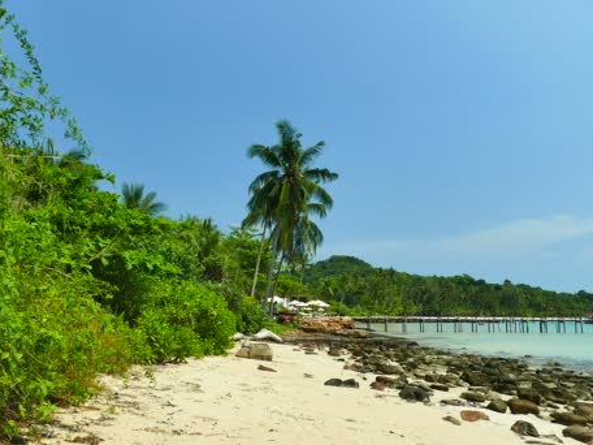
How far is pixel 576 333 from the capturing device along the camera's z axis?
247ft

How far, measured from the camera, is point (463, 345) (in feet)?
125

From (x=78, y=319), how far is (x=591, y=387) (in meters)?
16.3

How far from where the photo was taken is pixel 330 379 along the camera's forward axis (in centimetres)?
1119

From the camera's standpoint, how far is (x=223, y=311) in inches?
501

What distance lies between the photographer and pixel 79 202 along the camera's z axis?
389 inches

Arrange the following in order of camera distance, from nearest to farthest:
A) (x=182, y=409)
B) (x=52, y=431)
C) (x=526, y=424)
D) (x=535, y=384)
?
(x=52, y=431)
(x=182, y=409)
(x=526, y=424)
(x=535, y=384)

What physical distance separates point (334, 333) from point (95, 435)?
36043 mm

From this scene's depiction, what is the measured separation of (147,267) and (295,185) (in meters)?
23.2

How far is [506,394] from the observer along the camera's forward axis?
13.1 meters

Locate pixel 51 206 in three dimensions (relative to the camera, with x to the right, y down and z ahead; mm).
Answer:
(-2730, -181, 6000)

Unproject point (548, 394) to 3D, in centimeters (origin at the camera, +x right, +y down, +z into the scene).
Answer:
(620, 425, 1337)

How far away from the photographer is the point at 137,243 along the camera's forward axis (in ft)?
37.9

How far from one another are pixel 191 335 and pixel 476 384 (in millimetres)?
8199

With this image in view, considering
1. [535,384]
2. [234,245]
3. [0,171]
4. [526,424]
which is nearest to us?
[0,171]

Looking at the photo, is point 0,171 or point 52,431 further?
point 52,431

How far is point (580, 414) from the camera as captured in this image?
10.3 metres

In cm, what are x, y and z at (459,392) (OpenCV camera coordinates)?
(381, 397, 1266)

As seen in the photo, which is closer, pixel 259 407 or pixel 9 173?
pixel 9 173

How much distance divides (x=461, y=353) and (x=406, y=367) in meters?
12.4

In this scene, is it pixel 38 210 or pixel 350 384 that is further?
pixel 350 384

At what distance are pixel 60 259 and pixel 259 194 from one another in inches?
1155

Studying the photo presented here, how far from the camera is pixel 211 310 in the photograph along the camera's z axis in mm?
12065
